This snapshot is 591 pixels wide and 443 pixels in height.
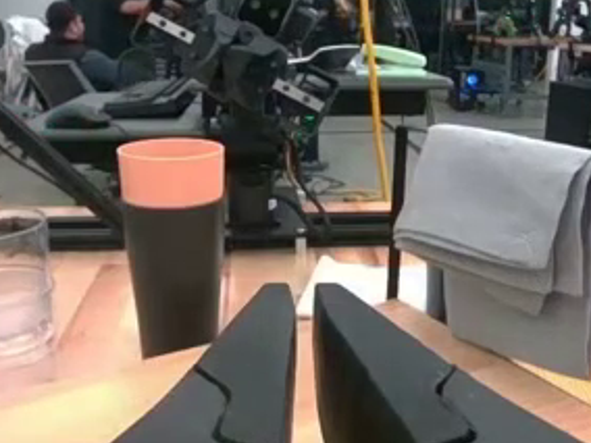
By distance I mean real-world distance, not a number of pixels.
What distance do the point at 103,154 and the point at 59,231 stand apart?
0.427 meters

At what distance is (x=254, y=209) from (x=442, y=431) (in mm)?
715

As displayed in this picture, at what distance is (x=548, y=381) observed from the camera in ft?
1.361

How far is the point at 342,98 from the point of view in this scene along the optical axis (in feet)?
3.902

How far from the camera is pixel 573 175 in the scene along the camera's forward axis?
0.355 meters

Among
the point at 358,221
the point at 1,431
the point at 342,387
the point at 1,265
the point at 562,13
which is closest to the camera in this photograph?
the point at 342,387

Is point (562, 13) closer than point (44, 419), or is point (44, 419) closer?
point (44, 419)

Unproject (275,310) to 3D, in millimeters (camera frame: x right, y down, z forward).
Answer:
(-3, 12, 93)

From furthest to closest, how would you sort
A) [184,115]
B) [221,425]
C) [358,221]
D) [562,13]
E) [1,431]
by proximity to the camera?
[562,13]
[184,115]
[358,221]
[1,431]
[221,425]

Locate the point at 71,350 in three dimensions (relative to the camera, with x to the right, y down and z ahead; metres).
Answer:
(-0.179, 0.103, 0.531)

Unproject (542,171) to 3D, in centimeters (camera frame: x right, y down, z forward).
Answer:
(13.0, -2.7, 36.7)

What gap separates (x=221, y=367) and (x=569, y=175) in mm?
319

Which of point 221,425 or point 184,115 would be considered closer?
point 221,425

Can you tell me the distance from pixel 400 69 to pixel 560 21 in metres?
4.162

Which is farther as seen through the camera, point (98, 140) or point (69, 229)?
point (98, 140)

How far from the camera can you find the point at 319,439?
358mm

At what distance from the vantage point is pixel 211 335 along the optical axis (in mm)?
523

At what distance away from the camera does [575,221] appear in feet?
1.174

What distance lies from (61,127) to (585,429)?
1.044m

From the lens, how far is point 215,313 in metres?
0.519

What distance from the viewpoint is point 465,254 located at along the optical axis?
0.411 meters

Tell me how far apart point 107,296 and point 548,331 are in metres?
0.402

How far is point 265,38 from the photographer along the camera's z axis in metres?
0.575
